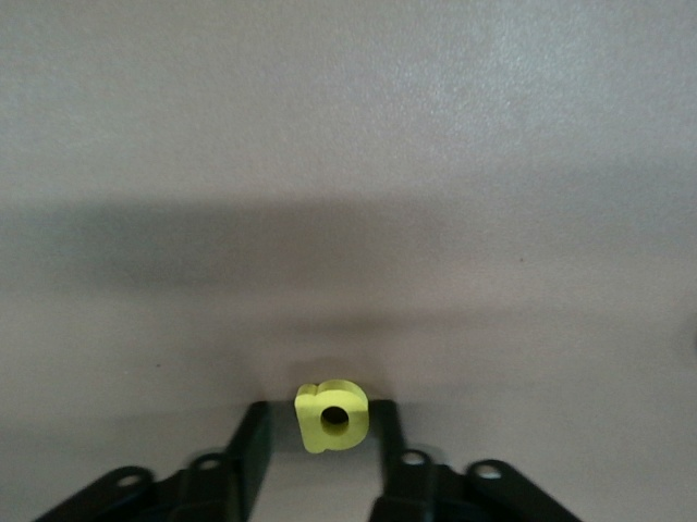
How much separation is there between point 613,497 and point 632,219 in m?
0.112

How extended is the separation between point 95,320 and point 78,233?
0.030m

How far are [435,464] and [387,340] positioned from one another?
0.044 meters

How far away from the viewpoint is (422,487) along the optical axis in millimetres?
102

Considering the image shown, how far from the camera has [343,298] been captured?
143 mm

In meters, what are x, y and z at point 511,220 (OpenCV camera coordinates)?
(0.052, -0.015, 0.137)

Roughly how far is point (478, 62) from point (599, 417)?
0.133m

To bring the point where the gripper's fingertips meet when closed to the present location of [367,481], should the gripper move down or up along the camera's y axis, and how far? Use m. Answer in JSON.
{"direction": "down", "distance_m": 0.021}

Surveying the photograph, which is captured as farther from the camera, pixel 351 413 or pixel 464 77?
pixel 351 413

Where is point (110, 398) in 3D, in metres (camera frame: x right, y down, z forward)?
(-0.087, 0.048, 0.151)

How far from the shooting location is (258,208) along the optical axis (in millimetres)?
135

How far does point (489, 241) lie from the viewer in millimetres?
139

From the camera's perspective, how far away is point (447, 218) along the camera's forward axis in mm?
137

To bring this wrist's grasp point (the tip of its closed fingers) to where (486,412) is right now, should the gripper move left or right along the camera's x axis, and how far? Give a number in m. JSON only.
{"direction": "right", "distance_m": 0.060}

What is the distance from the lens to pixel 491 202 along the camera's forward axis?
0.446 ft

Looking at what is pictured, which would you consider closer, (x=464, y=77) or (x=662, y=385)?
(x=464, y=77)

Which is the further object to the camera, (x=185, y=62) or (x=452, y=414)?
(x=452, y=414)

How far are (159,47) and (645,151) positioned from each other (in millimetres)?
152

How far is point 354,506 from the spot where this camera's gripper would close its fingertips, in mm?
34

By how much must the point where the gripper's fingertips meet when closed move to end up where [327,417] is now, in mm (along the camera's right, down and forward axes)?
(1, -7, -11)

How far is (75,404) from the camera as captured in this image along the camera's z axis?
151 mm

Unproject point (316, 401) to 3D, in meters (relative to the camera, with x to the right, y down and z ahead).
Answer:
(-0.012, 0.047, 0.145)

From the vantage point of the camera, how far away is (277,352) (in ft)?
0.483

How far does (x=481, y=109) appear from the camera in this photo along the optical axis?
0.423ft

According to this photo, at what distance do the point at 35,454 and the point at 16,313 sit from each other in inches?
2.19
